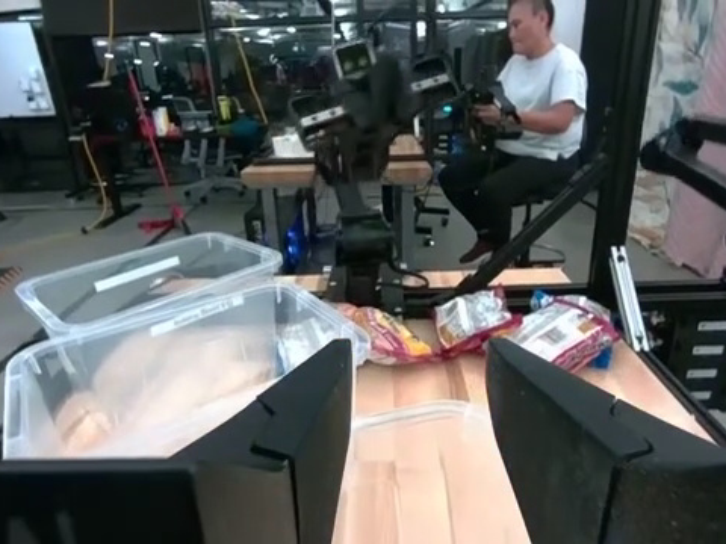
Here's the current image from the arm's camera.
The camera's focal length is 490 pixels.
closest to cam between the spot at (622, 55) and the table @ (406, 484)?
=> table @ (406, 484)
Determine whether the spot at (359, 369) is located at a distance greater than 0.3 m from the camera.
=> yes
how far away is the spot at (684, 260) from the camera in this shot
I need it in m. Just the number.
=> 2.958
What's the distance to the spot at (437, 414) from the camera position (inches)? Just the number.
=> 22.0
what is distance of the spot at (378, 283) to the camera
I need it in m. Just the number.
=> 0.747
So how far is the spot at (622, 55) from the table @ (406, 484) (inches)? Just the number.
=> 23.3
